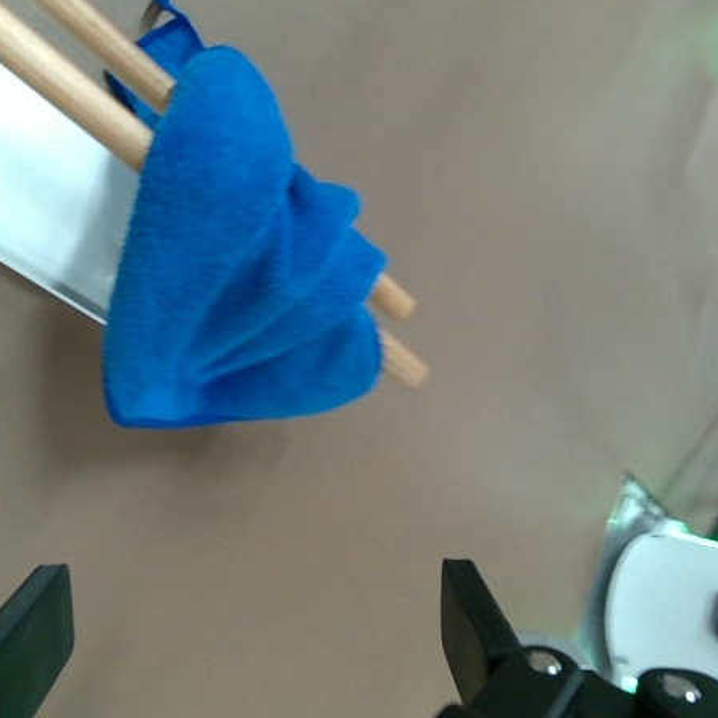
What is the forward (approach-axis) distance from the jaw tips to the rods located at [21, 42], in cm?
~4.5 cm
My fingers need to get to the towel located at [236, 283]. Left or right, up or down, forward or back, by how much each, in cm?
left by 1.4 cm, up by 7.6 cm, forward by 8.3 cm
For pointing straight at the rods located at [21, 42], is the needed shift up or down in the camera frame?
up
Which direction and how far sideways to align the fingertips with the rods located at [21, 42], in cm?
left by 7.7 cm
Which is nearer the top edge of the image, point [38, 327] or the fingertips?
point [38, 327]
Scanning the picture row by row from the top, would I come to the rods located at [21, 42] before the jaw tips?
yes
